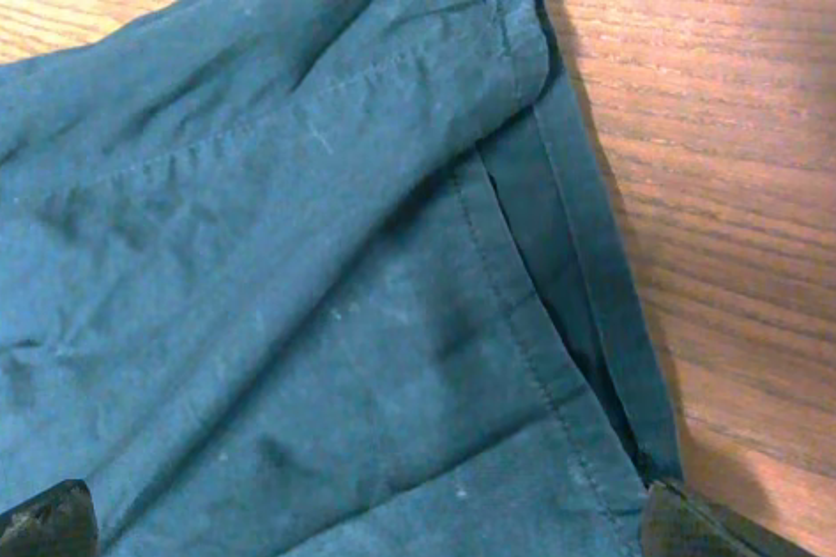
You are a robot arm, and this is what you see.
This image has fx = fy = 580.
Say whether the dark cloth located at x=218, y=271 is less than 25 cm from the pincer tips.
Yep.
